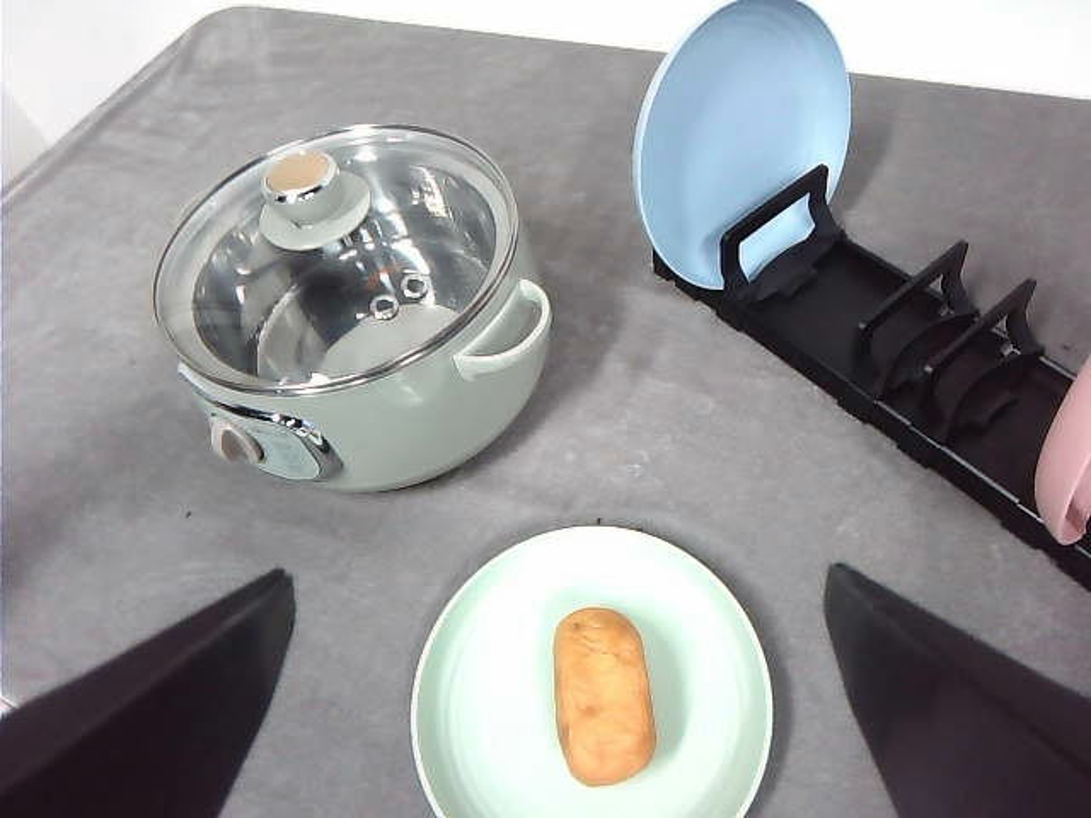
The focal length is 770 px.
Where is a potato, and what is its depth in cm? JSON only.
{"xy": [600, 672], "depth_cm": 40.3}
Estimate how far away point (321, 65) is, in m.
0.893
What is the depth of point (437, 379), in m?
0.460
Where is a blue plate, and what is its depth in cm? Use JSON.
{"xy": [747, 106], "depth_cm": 55.6}
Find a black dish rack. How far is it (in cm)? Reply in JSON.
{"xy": [957, 382], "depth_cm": 51.5}
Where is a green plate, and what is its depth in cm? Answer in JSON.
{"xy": [490, 762], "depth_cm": 43.2}
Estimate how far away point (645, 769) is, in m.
0.420
